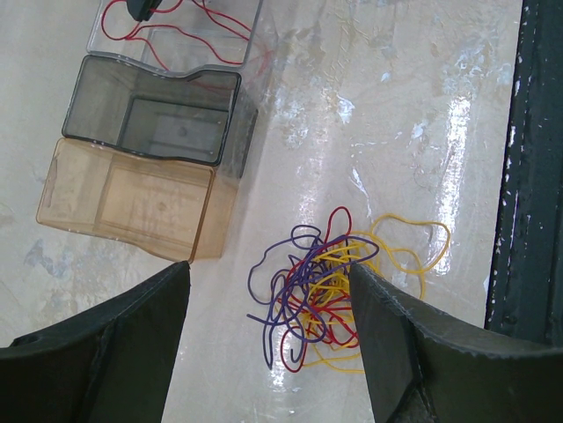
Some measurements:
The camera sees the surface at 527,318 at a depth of 268 millimetres.
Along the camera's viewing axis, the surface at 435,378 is 67 millimetres out.
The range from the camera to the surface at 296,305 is 304 millimetres.
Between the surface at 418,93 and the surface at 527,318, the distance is 209 millimetres.
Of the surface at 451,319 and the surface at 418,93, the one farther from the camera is the surface at 418,93.
